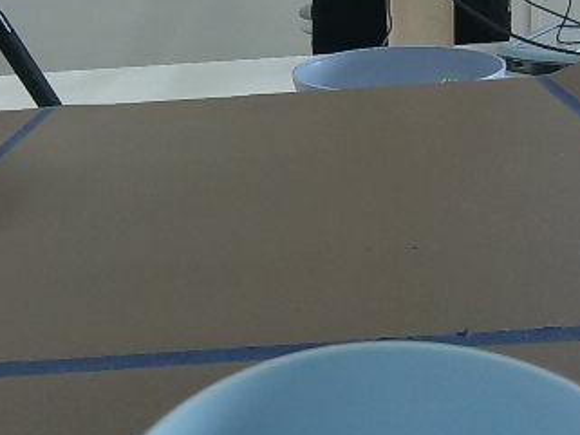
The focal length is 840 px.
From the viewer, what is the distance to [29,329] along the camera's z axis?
34.6 centimetres

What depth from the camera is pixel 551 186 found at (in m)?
0.45

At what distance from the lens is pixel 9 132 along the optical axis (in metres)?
0.62

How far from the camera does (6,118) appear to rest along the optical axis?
2.178 feet

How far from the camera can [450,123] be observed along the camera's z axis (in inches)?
22.25

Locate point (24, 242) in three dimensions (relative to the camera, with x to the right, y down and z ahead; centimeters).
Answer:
(-13.3, 1.2, 42.9)

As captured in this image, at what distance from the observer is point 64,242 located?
0.43m

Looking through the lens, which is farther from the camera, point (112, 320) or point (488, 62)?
point (488, 62)

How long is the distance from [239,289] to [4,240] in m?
0.14

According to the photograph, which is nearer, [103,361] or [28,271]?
[103,361]

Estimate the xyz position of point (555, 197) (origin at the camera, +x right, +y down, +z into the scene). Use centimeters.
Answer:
(13.7, -1.0, 43.0)

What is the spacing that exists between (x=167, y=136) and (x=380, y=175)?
0.577 ft

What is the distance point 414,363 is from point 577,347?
133 mm

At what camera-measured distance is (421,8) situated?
121.4 centimetres

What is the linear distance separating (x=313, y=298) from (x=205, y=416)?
0.555ft

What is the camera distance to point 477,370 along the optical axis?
0.611 feet

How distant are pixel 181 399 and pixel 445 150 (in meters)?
0.28

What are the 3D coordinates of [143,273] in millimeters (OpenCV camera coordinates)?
(-66, 25, 385)

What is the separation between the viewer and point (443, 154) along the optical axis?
506 millimetres

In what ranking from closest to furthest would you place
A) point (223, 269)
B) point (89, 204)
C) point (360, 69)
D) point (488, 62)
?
point (223, 269)
point (89, 204)
point (488, 62)
point (360, 69)

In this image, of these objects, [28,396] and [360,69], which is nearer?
[28,396]

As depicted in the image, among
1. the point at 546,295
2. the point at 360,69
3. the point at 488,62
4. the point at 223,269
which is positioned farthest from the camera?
the point at 360,69

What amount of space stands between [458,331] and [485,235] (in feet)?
0.29
